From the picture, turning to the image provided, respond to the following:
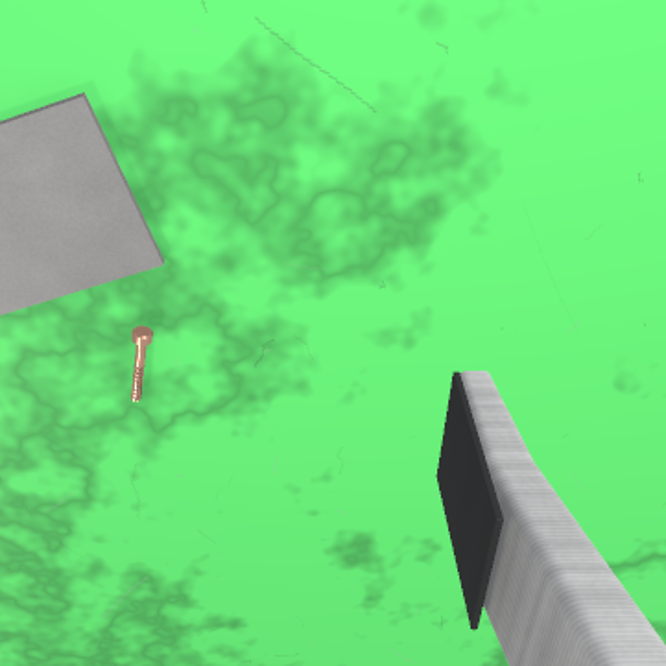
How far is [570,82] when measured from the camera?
19.6 cm

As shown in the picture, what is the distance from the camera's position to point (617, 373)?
25.4 centimetres

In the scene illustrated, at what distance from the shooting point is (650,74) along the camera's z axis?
197mm

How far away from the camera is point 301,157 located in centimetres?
19.9

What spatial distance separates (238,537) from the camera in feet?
0.921

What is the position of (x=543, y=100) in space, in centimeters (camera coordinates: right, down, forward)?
(5.0, -5.6, 19.8)

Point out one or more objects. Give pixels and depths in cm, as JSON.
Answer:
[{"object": "tile", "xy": [35, 205], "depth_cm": 19.5}, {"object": "bolt", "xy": [141, 342], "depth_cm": 22.0}]

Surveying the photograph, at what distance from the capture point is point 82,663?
31.5 centimetres

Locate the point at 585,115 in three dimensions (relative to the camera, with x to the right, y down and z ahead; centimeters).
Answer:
(6.1, -5.3, 20.1)

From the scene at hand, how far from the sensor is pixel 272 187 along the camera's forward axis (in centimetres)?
20.3

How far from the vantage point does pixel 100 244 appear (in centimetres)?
20.4
